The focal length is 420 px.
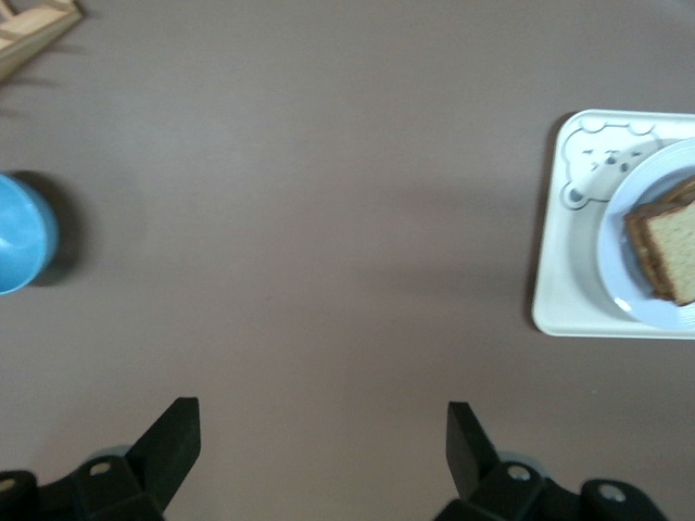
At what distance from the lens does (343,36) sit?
450 mm

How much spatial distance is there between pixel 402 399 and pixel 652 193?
37.9 centimetres

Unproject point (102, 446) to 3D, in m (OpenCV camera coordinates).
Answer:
(-0.327, 0.239, 0.550)

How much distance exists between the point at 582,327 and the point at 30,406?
708 mm

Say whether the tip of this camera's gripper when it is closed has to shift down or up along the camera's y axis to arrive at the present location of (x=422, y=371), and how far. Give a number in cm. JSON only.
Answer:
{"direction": "down", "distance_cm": 7.4}

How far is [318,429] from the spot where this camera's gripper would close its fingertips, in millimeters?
418

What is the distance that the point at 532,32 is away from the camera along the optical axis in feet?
1.489

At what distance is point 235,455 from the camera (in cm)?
55.7

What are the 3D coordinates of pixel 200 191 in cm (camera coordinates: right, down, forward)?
(-17.3, -8.5, 48.2)

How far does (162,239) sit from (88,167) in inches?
4.41

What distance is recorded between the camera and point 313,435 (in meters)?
0.553

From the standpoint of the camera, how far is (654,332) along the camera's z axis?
0.529 metres

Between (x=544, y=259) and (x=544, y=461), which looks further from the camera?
(x=544, y=461)

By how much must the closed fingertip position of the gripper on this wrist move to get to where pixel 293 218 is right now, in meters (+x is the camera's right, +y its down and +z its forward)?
(-0.056, -0.117, 0.327)

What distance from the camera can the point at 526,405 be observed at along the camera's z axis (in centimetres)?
55.0

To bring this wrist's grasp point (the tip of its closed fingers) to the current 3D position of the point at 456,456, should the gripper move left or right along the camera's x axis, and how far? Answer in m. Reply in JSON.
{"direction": "right", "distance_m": 0.045}

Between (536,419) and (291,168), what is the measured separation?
45.1cm

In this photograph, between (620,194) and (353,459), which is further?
(353,459)

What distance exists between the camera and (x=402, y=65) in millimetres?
458

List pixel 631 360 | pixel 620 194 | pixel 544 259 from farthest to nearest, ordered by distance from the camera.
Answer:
1. pixel 631 360
2. pixel 544 259
3. pixel 620 194

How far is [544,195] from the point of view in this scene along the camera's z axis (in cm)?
49.3

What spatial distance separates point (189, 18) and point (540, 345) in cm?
55.7

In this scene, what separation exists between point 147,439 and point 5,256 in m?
0.490

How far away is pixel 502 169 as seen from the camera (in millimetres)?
485

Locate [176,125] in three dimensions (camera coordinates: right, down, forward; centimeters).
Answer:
(-19.4, -15.6, 46.6)

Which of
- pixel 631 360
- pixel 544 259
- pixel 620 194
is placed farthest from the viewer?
pixel 631 360
